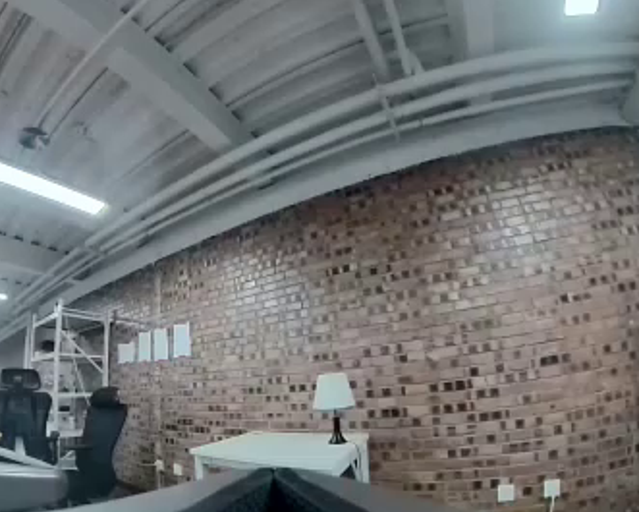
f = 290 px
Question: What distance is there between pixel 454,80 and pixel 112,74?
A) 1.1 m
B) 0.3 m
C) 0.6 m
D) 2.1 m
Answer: D

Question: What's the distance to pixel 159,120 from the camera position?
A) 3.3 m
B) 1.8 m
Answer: B

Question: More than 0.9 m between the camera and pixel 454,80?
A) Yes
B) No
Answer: A

